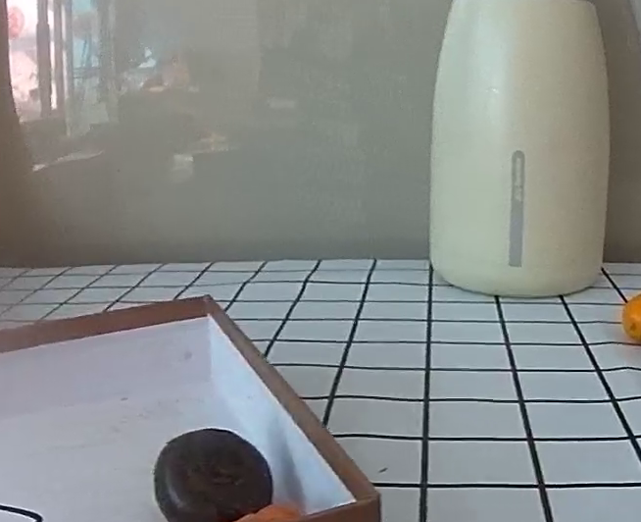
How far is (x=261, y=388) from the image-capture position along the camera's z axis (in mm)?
291

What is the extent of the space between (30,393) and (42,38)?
44.7cm

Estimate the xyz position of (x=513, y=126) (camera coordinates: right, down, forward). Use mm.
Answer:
(127, -94, 482)

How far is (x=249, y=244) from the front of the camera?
68.0cm

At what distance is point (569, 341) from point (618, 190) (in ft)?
0.81

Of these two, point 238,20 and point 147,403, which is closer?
point 147,403

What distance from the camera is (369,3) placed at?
0.62m

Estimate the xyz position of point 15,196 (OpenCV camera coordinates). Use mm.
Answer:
(-316, -75, 712)

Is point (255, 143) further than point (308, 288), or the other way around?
point (255, 143)

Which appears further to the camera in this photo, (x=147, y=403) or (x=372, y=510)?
(x=147, y=403)

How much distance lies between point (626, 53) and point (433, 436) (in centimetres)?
42.9

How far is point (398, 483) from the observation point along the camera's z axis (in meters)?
0.28

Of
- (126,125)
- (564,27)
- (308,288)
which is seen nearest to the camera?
(564,27)

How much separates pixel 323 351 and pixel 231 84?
0.32 m

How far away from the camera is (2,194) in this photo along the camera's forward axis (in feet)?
2.34

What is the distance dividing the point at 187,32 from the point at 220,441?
19.13 inches

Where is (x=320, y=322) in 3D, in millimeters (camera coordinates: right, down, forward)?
(0, 40, 478)

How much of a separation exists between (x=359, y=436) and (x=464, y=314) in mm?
181

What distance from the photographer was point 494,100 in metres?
0.48

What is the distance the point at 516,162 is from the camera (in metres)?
0.48

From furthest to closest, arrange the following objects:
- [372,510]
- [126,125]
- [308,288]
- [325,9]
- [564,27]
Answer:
1. [126,125]
2. [325,9]
3. [308,288]
4. [564,27]
5. [372,510]

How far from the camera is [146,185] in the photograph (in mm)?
686

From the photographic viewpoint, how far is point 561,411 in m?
0.34
